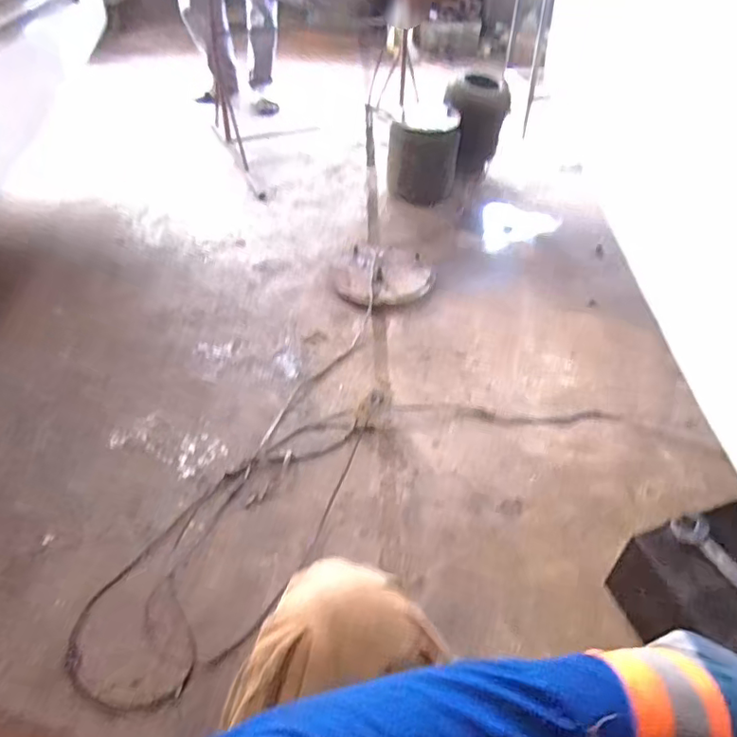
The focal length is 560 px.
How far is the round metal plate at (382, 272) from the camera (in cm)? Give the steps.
Opposite edges: (330, 271), (434, 283)
Physical size ~ 29.3 cm
Size in pixels = sqrt((434 - 330)**2 + (283 - 271)**2) = 105 px
Depth = focal length * physical size / size in pixels = 560 * 29.3 / 105 = 156.3 cm
